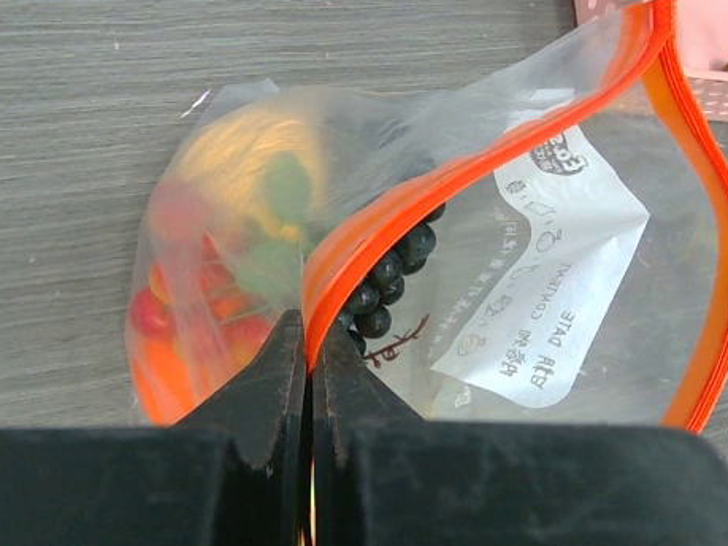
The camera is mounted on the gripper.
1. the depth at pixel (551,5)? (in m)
About 0.455 metres.
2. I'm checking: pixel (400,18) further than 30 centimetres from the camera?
yep
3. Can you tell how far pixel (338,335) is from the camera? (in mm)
Around 129 millimetres.
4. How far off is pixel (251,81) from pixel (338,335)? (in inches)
That's roughly 11.0 inches.
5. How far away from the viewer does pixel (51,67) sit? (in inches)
Approximately 13.0 inches.
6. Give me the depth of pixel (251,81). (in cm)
Roughly 37.0 centimetres from the viewpoint.
